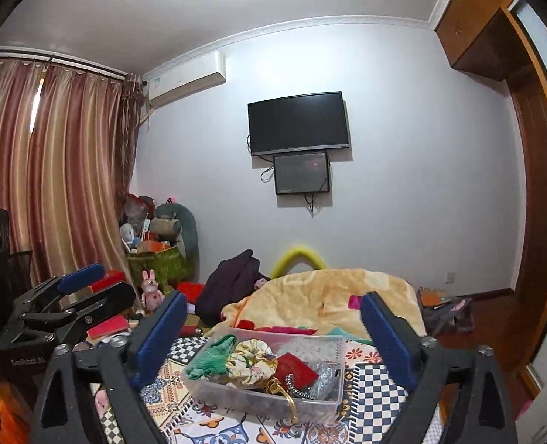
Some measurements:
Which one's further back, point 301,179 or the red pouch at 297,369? point 301,179
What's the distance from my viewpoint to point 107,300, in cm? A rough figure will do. 11cm
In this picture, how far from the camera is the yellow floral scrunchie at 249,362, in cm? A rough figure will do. 30cm
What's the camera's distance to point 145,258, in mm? 1584mm
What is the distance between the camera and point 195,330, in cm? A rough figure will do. 92cm
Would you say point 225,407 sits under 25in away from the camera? yes
